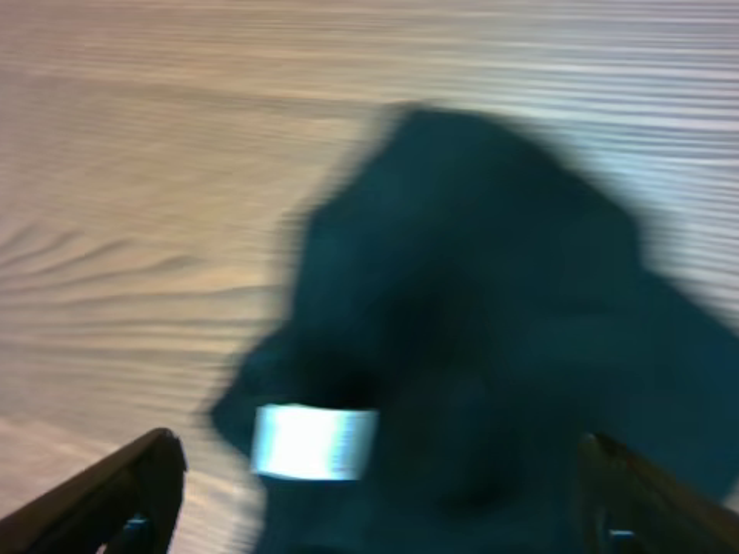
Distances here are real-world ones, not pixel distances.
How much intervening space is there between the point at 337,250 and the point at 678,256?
0.517 ft

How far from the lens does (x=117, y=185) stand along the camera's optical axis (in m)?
0.287

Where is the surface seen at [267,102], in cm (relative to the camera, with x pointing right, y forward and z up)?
(-5.4, 26.4, 9.2)

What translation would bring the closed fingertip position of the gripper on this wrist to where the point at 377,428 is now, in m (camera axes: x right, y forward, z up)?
(0.003, 0.156, -0.042)

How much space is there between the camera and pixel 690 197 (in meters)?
0.217

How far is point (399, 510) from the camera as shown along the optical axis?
24.8 centimetres

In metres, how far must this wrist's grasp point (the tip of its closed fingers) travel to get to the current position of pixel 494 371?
0.154

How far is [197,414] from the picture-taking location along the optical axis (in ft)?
0.916

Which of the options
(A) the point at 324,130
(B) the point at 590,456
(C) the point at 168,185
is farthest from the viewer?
(C) the point at 168,185

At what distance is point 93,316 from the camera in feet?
0.965

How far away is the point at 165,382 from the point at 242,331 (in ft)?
0.188

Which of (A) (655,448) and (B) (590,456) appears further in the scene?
(A) (655,448)

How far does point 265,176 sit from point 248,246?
3.9 cm

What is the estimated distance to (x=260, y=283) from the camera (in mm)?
268

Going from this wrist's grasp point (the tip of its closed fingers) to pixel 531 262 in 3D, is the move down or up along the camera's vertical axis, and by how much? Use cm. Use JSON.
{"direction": "up", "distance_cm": 4.1}

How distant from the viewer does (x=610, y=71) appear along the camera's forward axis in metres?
0.223

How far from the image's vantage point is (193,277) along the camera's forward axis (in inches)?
10.91

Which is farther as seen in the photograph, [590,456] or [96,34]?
[96,34]

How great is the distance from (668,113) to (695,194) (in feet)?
0.125

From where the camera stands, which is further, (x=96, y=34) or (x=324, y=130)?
(x=96, y=34)

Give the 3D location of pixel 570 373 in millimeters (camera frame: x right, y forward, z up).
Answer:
(93, 229, -44)

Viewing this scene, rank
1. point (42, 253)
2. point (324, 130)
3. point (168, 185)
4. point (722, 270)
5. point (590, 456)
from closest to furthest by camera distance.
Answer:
1. point (590, 456)
2. point (722, 270)
3. point (324, 130)
4. point (168, 185)
5. point (42, 253)

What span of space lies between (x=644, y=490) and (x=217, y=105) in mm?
265

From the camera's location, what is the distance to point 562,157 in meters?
0.230

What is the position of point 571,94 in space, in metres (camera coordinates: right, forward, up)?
(0.093, 0.227, 0.084)

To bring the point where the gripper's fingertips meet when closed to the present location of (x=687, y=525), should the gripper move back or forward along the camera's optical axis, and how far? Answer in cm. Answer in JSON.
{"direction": "back", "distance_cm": 3.5}

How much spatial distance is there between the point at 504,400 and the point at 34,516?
0.676ft
